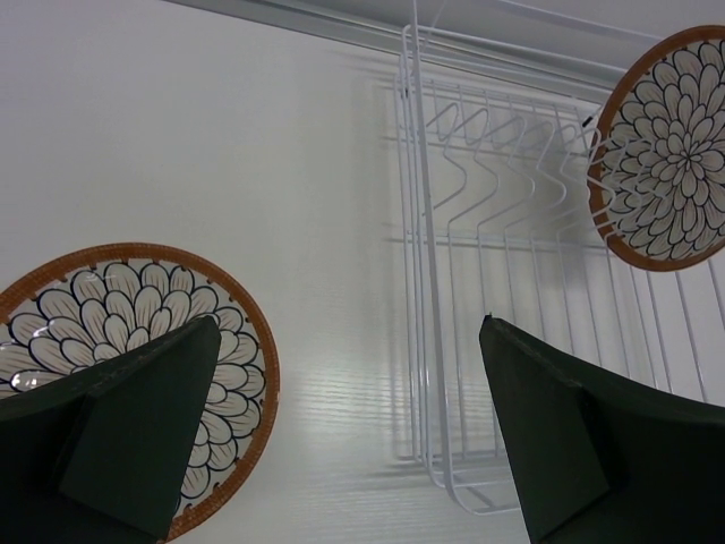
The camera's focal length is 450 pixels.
What is the current distance between the fingertips and the dish rack at (421, 340)?
A: 45.3 centimeters
B: 26.0 centimeters
-> B
